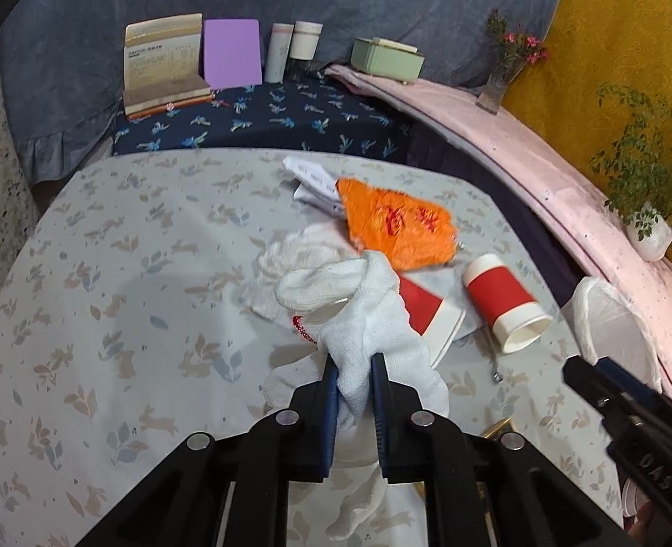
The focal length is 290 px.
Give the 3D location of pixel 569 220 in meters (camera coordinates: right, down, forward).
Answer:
(0.409, -0.099, 0.393)

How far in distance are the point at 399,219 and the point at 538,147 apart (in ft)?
2.875

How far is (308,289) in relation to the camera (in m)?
0.123

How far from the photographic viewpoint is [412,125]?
27.96 inches

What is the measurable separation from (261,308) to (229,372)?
0.054m

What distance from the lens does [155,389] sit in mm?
160

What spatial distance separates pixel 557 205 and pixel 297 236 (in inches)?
18.68

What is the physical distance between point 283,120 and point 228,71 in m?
0.304

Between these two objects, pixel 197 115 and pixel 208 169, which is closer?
pixel 208 169

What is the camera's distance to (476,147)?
502 millimetres

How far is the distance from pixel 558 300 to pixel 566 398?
0.432m

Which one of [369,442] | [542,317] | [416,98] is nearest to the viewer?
[369,442]

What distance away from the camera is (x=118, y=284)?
0.204 meters

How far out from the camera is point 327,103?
2.148 ft

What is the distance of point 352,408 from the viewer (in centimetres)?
10.7

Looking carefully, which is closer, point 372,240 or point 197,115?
point 372,240

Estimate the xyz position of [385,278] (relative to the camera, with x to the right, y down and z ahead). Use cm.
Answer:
(2.2, 0.2, 12.7)

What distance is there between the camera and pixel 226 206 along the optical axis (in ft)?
0.950

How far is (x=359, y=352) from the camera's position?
0.106 meters

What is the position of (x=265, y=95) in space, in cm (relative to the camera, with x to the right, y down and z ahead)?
(-18.2, -44.4, 62.4)

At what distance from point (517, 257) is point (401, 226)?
19.2 centimetres

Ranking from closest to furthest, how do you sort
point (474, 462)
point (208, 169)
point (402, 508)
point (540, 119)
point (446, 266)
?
point (474, 462) < point (402, 508) < point (446, 266) < point (208, 169) < point (540, 119)

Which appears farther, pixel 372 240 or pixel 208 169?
pixel 208 169
